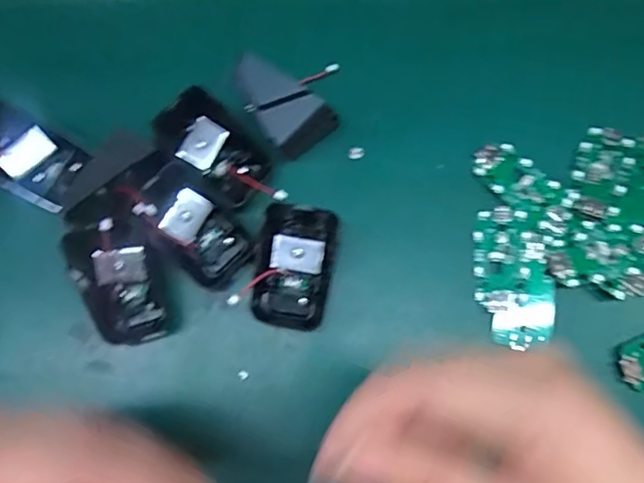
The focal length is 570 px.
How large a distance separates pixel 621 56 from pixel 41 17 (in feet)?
1.359

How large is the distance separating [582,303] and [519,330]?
4.5cm

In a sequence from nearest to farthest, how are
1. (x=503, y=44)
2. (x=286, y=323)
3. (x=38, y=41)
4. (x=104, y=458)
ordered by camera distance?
(x=104, y=458) → (x=286, y=323) → (x=38, y=41) → (x=503, y=44)

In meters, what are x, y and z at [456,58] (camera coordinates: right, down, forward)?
(0.100, -0.137, 0.424)

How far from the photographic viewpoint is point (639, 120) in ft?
1.423

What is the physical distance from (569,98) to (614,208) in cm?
12.5

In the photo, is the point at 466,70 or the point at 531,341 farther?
the point at 466,70

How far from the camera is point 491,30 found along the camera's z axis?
0.422 metres

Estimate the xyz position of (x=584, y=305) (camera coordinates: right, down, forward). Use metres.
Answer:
(0.160, 0.039, 0.347)

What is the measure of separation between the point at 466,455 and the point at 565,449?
0.087 ft

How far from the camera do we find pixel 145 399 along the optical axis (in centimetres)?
33.1

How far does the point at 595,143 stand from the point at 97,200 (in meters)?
0.307

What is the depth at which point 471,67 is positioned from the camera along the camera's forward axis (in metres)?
0.429

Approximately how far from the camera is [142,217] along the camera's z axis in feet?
1.039

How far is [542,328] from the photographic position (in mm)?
336

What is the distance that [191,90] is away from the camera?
333mm

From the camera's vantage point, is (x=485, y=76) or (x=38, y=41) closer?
(x=38, y=41)

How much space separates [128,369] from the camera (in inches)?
13.09

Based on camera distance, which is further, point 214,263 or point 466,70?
point 466,70

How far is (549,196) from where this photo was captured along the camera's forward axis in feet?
1.158

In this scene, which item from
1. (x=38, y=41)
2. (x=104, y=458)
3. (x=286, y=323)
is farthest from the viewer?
(x=38, y=41)

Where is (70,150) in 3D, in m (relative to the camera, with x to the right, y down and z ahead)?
(-0.156, -0.056, 0.351)

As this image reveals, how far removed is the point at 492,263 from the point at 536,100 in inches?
6.36
